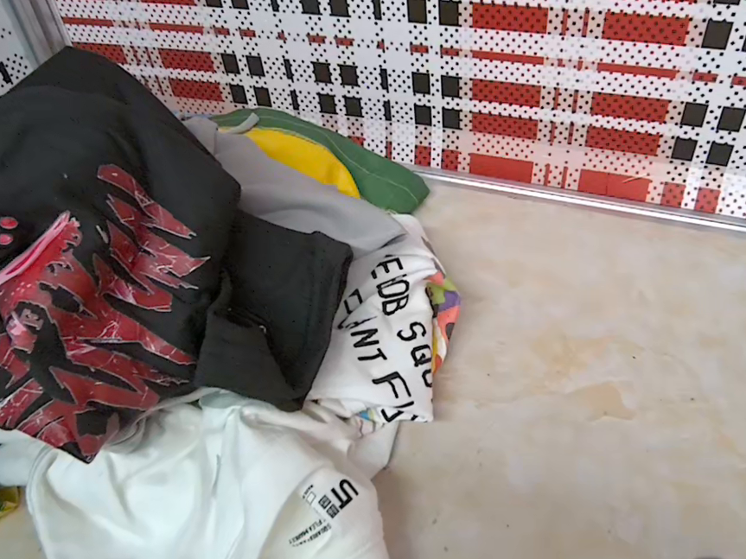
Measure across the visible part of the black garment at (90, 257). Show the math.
True size ≈ 15.0 cm
Endpoints: (11, 90), (159, 400)
Size in pixels = sqrt((159 - 11)^2 + (400 - 90)^2) = 344 px
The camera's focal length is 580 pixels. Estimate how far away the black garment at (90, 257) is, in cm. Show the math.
Distance from the camera = focal length * true size / size in pixels = 580 * 15.0 / 344 = 25.3 cm
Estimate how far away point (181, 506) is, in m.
0.292
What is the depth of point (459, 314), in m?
0.444
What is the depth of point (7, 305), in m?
0.243
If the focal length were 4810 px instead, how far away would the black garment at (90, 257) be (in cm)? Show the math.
Distance from the camera = focal length * true size / size in pixels = 4810 * 15.0 / 344 = 209.7 cm
